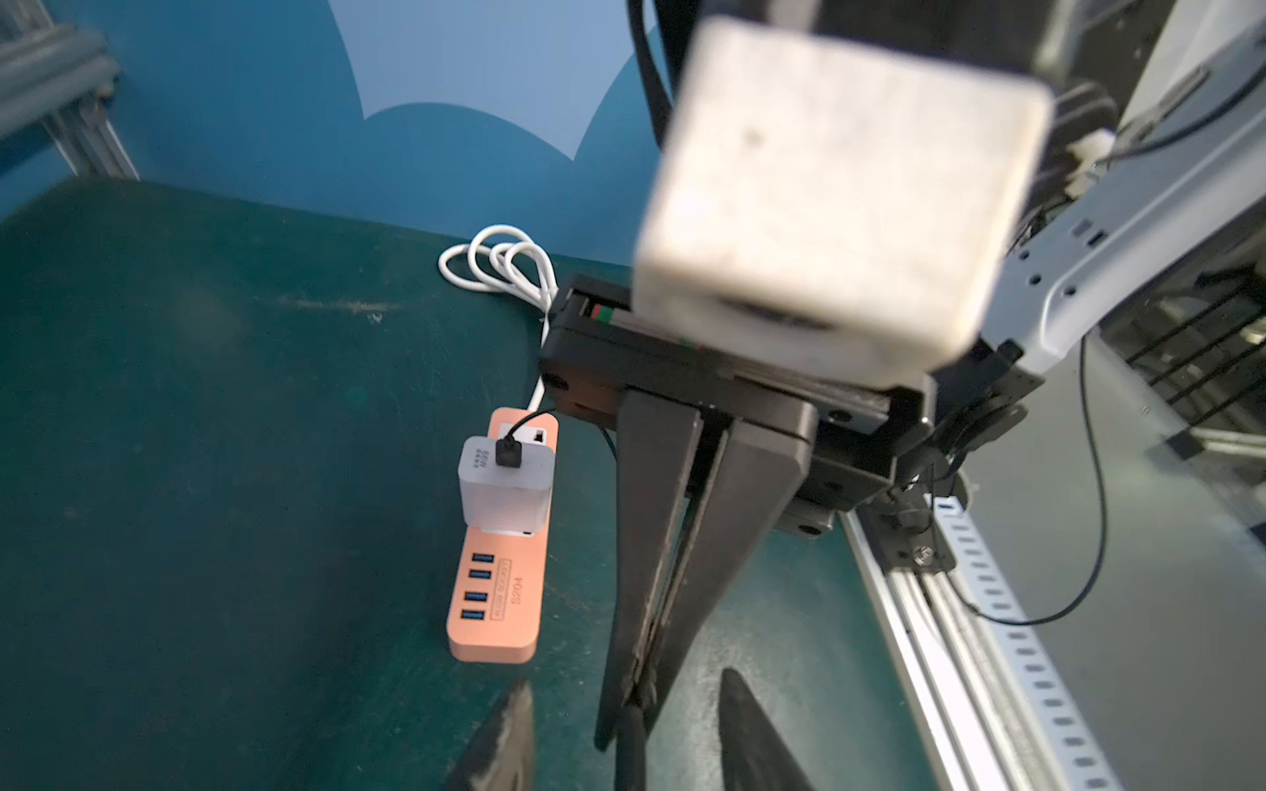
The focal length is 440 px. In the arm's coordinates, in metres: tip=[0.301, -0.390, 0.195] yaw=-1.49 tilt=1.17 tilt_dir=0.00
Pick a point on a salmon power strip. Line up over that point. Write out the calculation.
Salmon power strip: pixel (496, 602)
Going straight down, the gripper lands at: (611, 695)
Error right in the picture ≈ -0.043 m
Error up in the picture ≈ 0.066 m
Picture right, in the arm's axes = (cos(yaw), sin(yaw)) = (cos(-1.49), sin(-1.49)) = (0.081, -0.997)
Picture up, in the arm's axes = (-sin(yaw), cos(yaw)) = (0.997, 0.081)
Move = error right · picture right + error up · picture up = -0.043 · (0.081, -0.997) + 0.066 · (0.997, 0.081) = (0.062, 0.048) m
Target = tip + move = (0.301, -0.390) + (0.062, 0.048) = (0.363, -0.342) m
Distance to move = √(0.062² + 0.048²) = 0.078 m
Already lined up (within 0.02 m)? 0.078 ≥ 0.02, so no
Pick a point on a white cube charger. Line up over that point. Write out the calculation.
White cube charger: pixel (506, 490)
Going straight down, the gripper lands at: (611, 695)
Error right in the picture ≈ -0.045 m
Error up in the picture ≈ 0.107 m
Picture right, in the arm's axes = (cos(yaw), sin(yaw)) = (cos(-1.49), sin(-1.49)) = (0.081, -0.997)
Picture up, in the arm's axes = (-sin(yaw), cos(yaw)) = (0.997, 0.081)
Move = error right · picture right + error up · picture up = -0.045 · (0.081, -0.997) + 0.107 · (0.997, 0.081) = (0.103, 0.054) m
Target = tip + move = (0.301, -0.390) + (0.103, 0.054) = (0.404, -0.336) m
Distance to move = √(0.103² + 0.054²) = 0.116 m
Already lined up (within 0.02 m)? 0.116 ≥ 0.02, so no
